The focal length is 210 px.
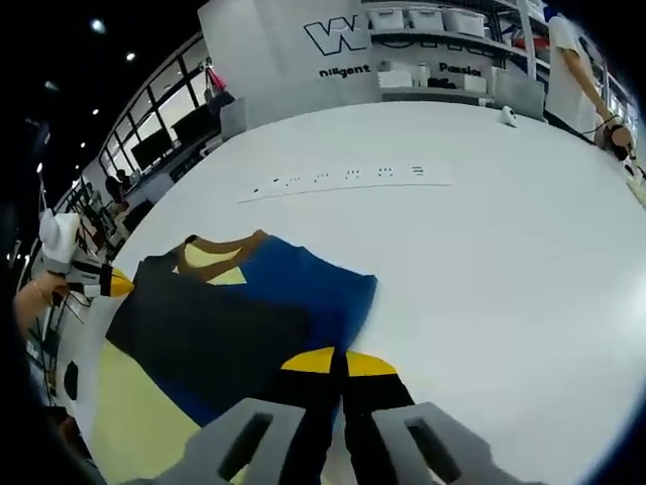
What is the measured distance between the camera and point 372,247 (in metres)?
0.173

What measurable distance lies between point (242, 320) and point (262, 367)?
3.9cm

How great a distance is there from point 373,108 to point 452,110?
25.0 centimetres

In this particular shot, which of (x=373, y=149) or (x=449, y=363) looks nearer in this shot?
(x=449, y=363)

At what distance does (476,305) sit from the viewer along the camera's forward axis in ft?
0.388

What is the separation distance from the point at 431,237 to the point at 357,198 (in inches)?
3.69

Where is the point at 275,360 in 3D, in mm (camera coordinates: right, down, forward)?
(-37, 65, 114)

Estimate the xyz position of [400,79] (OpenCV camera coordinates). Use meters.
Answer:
(0.515, -1.400, 1.228)

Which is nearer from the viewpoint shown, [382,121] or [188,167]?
[382,121]

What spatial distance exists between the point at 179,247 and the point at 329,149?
29.4cm

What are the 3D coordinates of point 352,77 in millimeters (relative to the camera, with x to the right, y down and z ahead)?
(178, -1887, 1699)

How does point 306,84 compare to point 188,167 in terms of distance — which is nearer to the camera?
point 306,84

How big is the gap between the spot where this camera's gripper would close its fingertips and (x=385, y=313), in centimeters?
2.7

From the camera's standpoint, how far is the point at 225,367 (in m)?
0.116

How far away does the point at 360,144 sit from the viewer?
0.334m

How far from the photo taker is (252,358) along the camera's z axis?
0.117 meters

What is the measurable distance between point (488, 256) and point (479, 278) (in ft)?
0.083

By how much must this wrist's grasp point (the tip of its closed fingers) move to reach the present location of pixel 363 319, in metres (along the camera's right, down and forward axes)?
(0.006, -0.014, 0.001)

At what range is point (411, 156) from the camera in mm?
272

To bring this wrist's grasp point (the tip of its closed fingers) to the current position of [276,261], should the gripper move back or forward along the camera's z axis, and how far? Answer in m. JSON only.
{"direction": "forward", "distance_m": 0.051}

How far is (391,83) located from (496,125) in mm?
1377

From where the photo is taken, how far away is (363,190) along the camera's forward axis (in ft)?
0.763

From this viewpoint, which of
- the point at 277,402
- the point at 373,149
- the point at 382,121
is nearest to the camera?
the point at 277,402

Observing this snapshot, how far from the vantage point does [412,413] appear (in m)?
0.053

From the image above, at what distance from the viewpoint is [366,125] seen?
1.358 feet

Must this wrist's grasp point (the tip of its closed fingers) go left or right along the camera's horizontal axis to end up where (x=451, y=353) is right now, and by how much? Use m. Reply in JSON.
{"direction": "right", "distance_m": 0.058}

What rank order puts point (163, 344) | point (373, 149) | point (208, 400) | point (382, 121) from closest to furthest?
1. point (208, 400)
2. point (163, 344)
3. point (373, 149)
4. point (382, 121)
